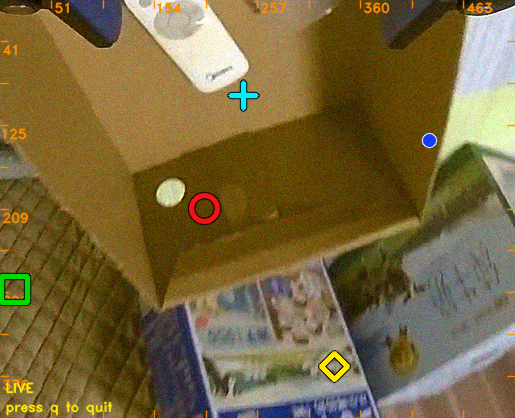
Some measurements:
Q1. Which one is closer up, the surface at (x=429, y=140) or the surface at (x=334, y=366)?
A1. The surface at (x=429, y=140)

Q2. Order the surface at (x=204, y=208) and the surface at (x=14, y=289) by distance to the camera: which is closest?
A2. The surface at (x=204, y=208)

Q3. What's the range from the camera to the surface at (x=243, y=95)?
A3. Roughly 43.8 cm

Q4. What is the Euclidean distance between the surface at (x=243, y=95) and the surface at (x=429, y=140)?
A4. Roughly 15.6 cm

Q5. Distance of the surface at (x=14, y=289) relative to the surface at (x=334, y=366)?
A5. Roughly 41.3 cm

